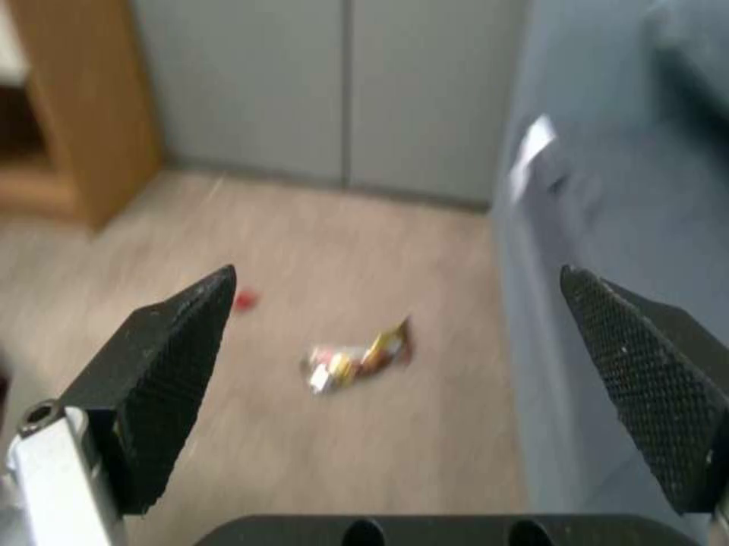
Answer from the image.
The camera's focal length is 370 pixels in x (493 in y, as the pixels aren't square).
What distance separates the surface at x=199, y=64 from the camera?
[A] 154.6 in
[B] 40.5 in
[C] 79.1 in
B
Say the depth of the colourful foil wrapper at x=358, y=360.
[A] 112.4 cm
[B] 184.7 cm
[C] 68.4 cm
C
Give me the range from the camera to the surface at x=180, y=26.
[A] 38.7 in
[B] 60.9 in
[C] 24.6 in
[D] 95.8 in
A
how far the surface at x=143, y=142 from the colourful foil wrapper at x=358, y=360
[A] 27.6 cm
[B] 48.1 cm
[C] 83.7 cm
C
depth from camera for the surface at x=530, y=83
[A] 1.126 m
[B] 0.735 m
B
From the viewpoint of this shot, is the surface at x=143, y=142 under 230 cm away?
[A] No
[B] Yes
B
